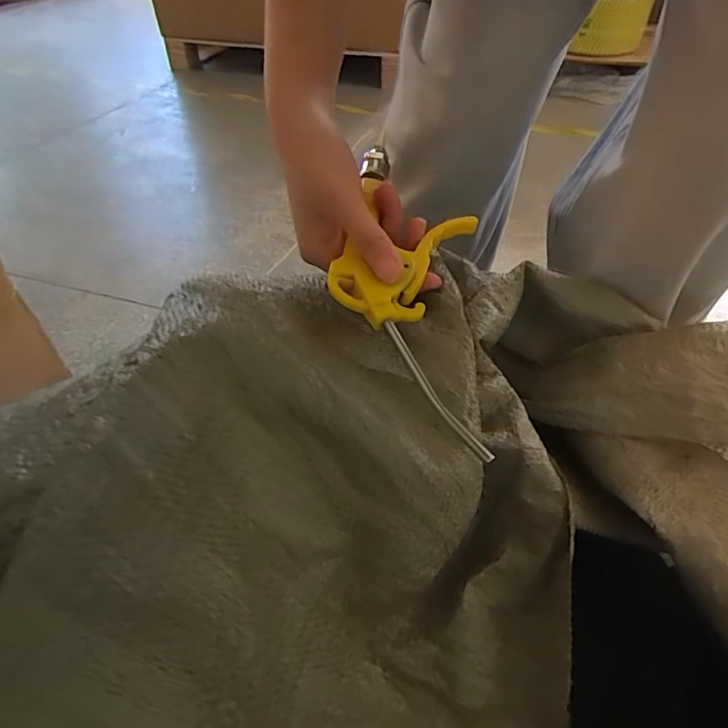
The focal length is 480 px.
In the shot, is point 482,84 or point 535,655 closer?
point 535,655

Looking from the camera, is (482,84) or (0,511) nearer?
(0,511)

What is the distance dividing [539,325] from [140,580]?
0.992 feet

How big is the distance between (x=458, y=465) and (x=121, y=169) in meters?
1.345

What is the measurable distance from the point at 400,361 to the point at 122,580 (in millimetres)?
173

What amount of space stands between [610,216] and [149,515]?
331mm

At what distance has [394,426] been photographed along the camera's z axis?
251 millimetres

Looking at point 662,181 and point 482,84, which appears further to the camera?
point 482,84

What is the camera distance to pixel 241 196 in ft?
3.881

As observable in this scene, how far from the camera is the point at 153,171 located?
1.295 m

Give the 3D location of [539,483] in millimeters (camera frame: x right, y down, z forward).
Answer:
(101, 68, 276)

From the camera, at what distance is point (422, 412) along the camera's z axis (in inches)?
10.38

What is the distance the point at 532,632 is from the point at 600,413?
0.140 metres

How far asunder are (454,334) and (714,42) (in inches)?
7.99

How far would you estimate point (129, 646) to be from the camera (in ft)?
0.479

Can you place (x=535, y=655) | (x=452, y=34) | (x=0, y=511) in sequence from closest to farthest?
(x=0, y=511) < (x=535, y=655) < (x=452, y=34)

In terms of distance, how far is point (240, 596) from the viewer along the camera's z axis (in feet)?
0.660

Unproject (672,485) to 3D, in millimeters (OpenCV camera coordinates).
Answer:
(186, 73, 290)

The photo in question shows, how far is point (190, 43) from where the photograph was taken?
2.024 meters

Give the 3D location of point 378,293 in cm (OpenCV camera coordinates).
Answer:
(0.8, -3.9, 27.0)

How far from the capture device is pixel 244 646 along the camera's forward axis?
19.1cm

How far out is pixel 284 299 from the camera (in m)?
0.303

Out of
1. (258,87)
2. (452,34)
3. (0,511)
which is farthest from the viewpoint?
(258,87)
